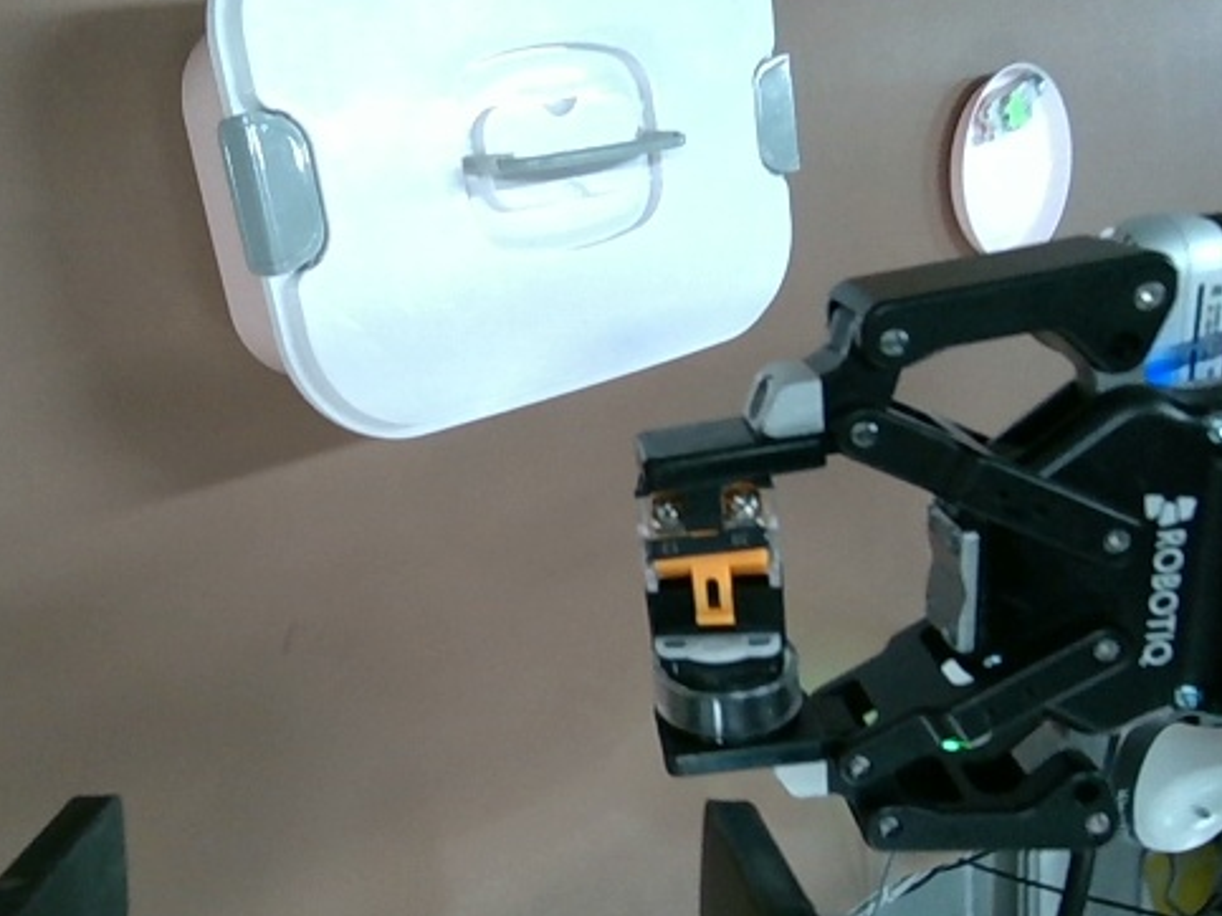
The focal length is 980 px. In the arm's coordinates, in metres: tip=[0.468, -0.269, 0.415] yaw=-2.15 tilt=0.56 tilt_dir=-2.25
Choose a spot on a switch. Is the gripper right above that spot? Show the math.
Switch: at (717, 595)
Going straight down, the gripper lands at: (30, 517)
Error right in the image ≈ 0.098 m
Error up in the image ≈ 0.024 m (measured parallel to the ground, though from here the point appears below the landing spot)
Image right, in the arm's axes = (cos(yaw), sin(yaw)) = (cos(-2.15), sin(-2.15)) = (-0.547, -0.837)
Image up, in the arm's axes = (-sin(yaw), cos(yaw)) = (0.837, -0.547)
Move = error right × image right + error up × image up = 0.098 × (-0.547, -0.837) + 0.024 × (0.837, -0.547) = (-0.034, -0.095) m
New position = tip + move = (0.468, -0.269) + (-0.034, -0.095) = (0.434, -0.364) m
Length of the move = √((-0.034)² + (-0.095)²) = 0.101 m
Lined up (within 0.02 m)? 0.101 ≥ 0.02, so no
